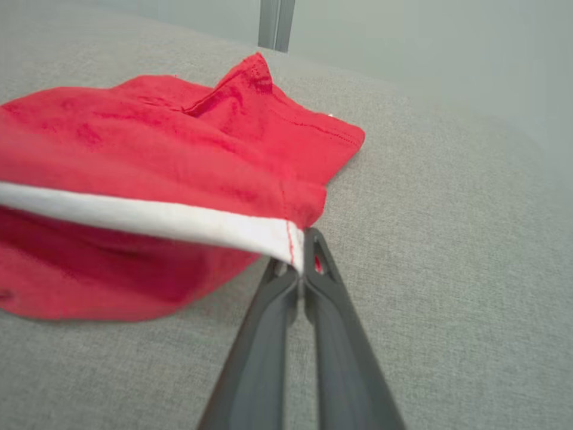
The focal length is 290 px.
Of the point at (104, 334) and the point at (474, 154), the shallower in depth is the point at (104, 334).
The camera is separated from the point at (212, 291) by 16.6 centimetres.
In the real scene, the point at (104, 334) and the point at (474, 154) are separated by 35.2 centimetres, point to point.
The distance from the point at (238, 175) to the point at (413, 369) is 14.6 centimetres.
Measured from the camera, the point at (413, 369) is 16.0 centimetres away.
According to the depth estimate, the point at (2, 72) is 24.8 centimetres from the camera.
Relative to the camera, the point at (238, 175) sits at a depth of 16.7 centimetres.
